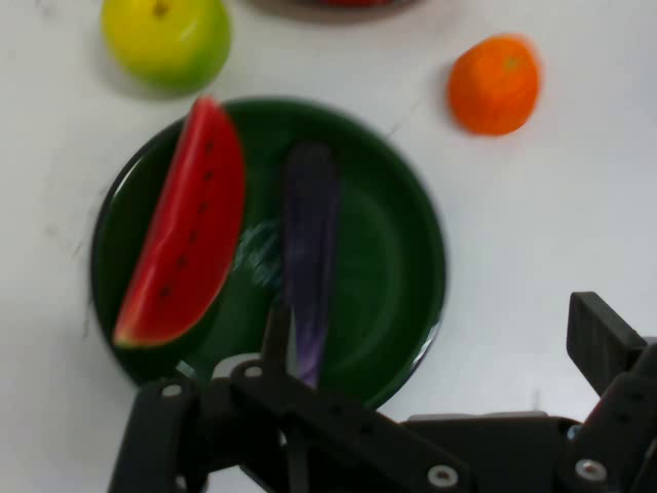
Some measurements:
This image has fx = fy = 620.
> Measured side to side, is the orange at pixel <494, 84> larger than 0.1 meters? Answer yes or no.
no
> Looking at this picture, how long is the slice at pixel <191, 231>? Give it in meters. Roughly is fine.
0.14
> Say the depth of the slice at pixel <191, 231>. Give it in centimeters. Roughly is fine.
34
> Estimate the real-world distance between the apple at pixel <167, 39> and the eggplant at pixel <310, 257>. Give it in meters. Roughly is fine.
0.16
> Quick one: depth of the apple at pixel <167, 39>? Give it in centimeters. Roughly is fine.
37
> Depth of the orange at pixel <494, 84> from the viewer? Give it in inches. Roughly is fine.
15
